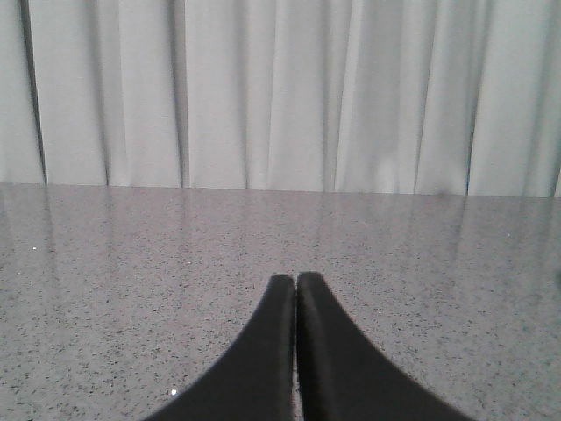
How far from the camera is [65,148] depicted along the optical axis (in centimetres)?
76.6

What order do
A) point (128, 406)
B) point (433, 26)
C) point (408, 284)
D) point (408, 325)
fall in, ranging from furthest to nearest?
1. point (433, 26)
2. point (408, 284)
3. point (408, 325)
4. point (128, 406)

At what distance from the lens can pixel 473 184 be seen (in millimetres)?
776

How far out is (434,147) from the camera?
75.6cm

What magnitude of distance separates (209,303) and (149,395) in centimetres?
11.9

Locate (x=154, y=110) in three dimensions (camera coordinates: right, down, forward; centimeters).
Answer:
(-19.5, -13.9, 74.2)

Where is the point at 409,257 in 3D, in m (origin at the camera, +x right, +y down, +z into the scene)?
(0.163, 0.077, 0.506)

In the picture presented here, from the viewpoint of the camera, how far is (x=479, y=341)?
34.7 cm

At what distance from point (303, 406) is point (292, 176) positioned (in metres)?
0.67

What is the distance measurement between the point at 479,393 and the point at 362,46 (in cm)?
56.0

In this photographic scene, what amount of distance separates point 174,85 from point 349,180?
0.34 metres

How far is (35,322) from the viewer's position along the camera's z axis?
1.188 ft

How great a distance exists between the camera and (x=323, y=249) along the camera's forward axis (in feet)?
1.71

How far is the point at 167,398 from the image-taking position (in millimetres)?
280

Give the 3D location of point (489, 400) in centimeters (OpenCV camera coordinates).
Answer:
(14.3, 13.5, 28.3)

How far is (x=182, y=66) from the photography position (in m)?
0.74

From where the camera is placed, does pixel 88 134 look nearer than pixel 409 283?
No

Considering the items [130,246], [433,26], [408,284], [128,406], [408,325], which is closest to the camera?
[128,406]

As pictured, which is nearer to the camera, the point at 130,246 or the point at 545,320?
the point at 545,320

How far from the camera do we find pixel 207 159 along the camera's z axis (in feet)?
2.51

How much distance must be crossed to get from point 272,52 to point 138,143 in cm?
27.8

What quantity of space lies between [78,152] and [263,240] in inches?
16.44

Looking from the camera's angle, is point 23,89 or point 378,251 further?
point 23,89
